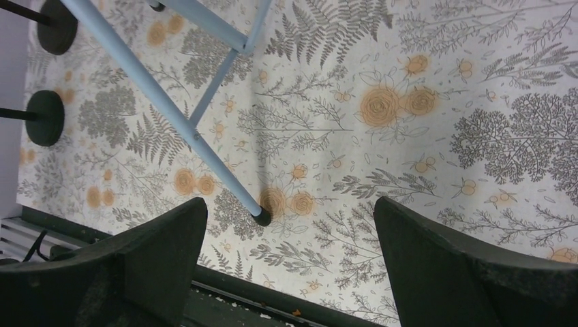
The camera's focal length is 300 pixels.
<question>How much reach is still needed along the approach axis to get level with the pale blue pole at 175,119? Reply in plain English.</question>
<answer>Measured along the approach axis, the fingertips are short of the pale blue pole at 175,119 by 102 millimetres.</answer>
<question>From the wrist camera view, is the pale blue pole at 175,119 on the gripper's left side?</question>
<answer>Yep</answer>
